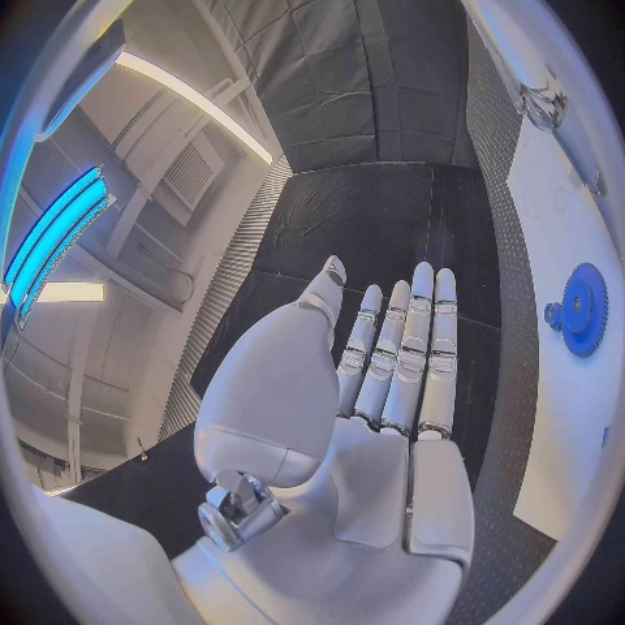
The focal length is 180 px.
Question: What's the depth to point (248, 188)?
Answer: Looks like 176.8 cm.

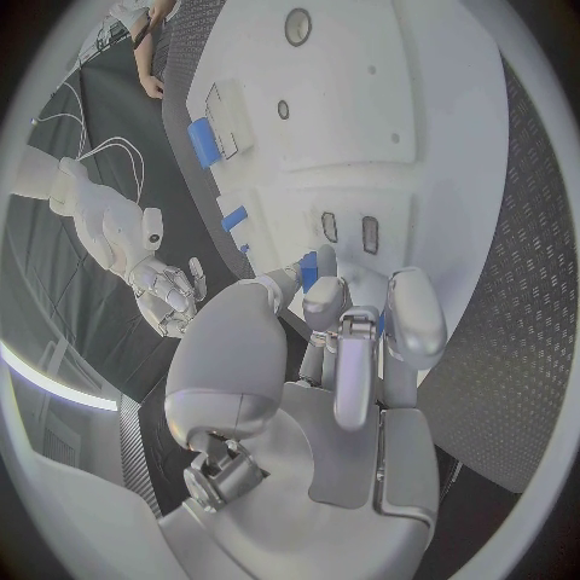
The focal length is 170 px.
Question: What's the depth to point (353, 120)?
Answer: Looks like 7.0 cm.

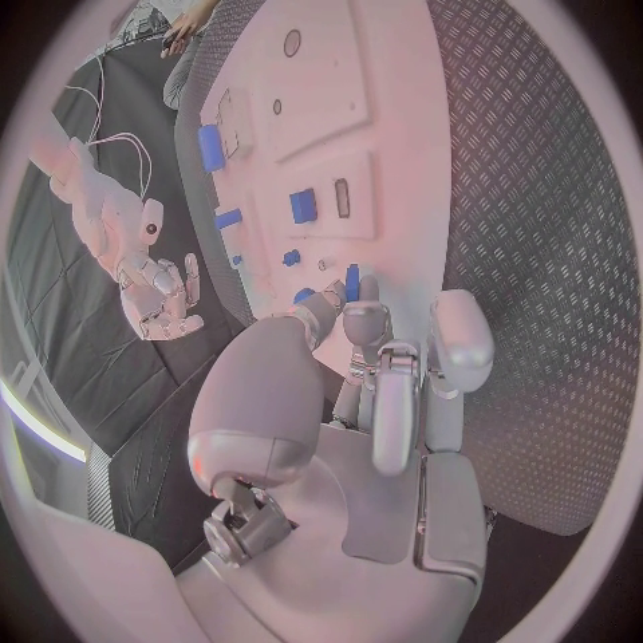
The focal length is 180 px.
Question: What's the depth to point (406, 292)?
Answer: Looks like 13.6 cm.

